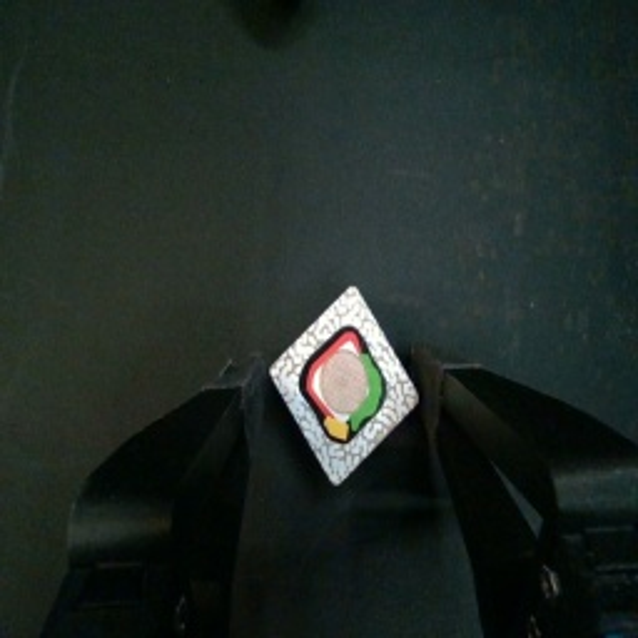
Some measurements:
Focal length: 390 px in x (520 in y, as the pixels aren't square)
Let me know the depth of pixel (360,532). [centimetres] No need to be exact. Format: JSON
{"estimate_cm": 14}
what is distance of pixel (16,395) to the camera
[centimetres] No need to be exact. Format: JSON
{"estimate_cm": 15}
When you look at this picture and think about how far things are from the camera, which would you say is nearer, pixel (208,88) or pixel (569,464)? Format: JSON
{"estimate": "pixel (569,464)"}
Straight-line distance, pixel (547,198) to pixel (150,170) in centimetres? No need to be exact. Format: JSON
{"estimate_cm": 16}
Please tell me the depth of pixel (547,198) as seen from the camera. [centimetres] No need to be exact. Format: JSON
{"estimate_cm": 16}
